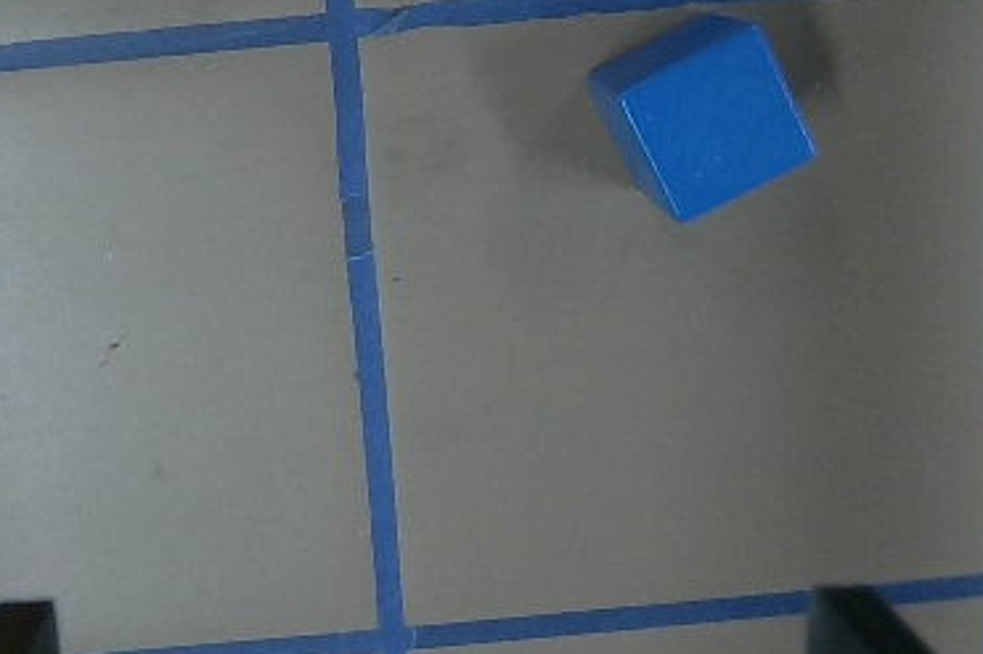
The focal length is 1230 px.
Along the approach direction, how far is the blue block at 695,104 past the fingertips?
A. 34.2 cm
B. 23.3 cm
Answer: B
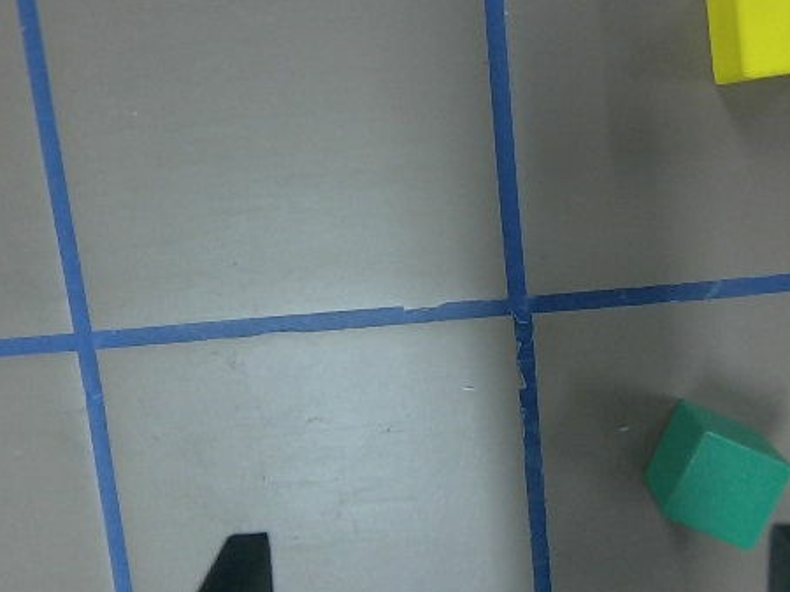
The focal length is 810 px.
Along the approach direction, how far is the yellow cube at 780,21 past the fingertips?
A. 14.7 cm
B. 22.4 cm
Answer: B
